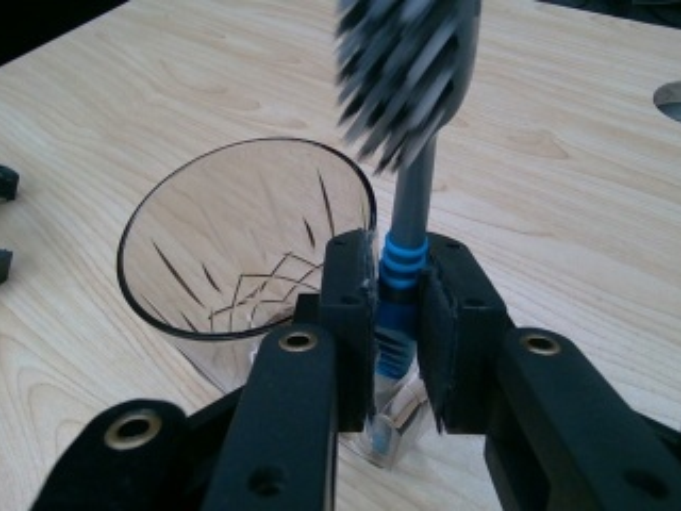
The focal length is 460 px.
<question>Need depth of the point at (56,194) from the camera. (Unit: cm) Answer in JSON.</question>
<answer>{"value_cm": 32}</answer>
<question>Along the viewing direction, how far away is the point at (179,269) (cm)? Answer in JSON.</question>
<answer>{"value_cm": 17}</answer>
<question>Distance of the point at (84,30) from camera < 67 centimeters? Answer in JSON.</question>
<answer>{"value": true}</answer>
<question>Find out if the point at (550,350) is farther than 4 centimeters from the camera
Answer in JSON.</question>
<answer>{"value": true}</answer>
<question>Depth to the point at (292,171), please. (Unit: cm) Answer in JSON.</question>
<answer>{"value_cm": 17}</answer>
